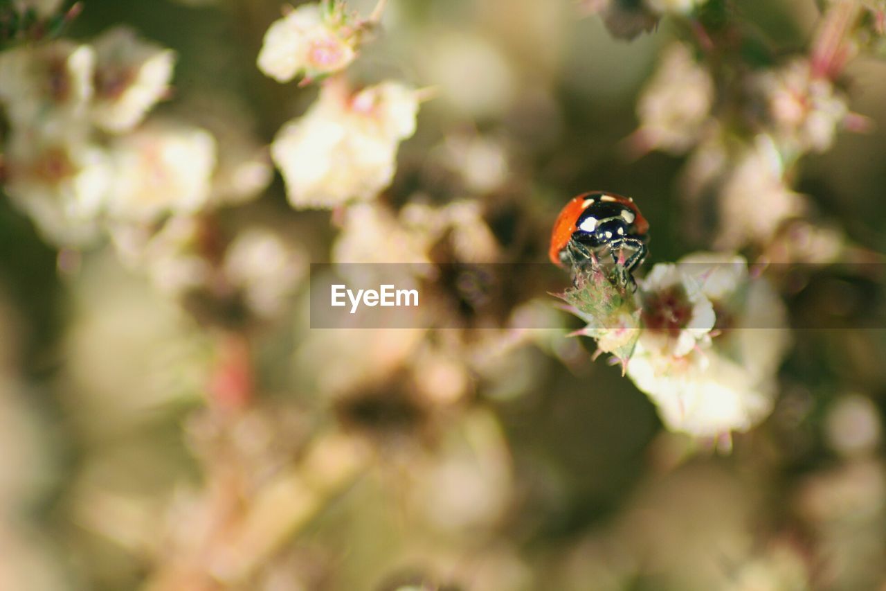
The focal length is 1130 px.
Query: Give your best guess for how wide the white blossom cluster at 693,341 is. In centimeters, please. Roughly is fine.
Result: 1 centimeter
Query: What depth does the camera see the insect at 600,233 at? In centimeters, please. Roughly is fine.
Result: 6 centimeters
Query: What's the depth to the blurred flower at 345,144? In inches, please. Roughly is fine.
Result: 3 inches
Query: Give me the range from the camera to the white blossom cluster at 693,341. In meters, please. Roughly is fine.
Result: 0.06 meters
